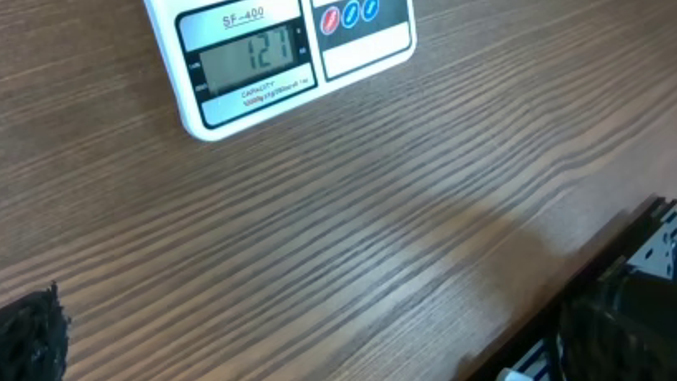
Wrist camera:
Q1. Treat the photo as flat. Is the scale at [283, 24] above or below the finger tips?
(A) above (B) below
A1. A

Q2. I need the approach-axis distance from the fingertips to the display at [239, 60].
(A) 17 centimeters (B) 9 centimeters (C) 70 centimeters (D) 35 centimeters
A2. A

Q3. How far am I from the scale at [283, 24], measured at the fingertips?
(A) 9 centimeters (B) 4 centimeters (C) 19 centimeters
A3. C

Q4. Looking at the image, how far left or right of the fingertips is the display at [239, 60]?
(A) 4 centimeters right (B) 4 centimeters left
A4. B

